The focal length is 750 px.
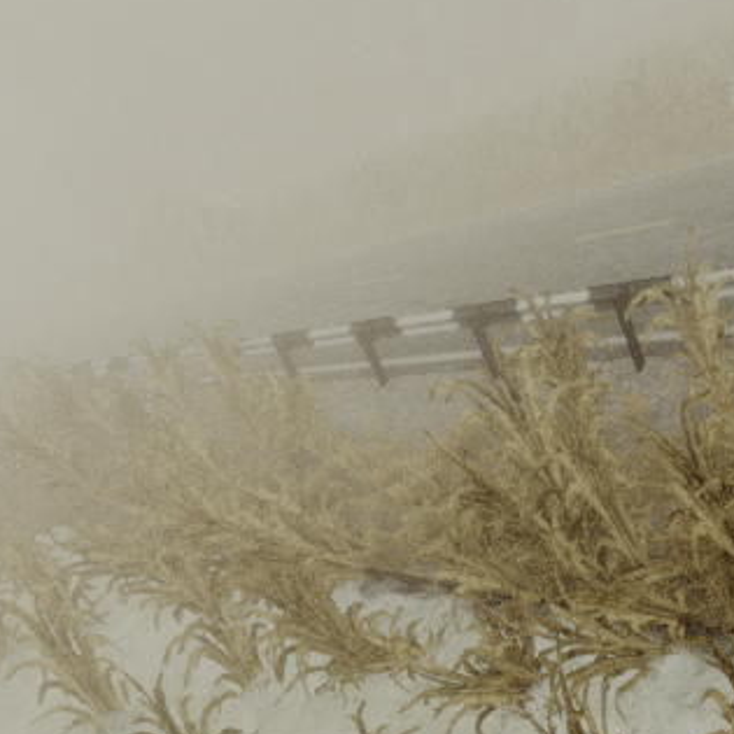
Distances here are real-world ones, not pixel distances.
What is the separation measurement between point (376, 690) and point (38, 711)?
4.33m

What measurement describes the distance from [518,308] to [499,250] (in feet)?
17.4

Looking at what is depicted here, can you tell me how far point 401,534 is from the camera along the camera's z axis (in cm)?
685

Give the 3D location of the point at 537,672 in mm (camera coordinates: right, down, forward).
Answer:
(1169, 2053, 4947)

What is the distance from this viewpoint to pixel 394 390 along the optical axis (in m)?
10.4

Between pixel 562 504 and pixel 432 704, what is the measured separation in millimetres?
2047

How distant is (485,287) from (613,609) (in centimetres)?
833

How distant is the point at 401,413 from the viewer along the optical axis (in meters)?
9.62

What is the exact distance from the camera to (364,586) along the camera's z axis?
714 centimetres

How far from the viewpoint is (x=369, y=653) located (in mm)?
5513

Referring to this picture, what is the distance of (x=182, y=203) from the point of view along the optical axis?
110 feet

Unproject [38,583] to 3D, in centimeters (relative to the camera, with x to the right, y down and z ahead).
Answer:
(-340, 228, 847)

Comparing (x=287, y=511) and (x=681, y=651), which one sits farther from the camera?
(x=287, y=511)

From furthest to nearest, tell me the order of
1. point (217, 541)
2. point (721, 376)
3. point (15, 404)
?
point (15, 404), point (217, 541), point (721, 376)

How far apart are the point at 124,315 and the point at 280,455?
20458mm

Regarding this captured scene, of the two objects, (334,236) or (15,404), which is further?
(334,236)

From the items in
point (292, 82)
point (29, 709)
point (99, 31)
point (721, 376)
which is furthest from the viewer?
point (292, 82)

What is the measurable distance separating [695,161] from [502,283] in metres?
5.78

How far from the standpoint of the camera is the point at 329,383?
11837 mm

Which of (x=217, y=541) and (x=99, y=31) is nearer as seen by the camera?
(x=217, y=541)
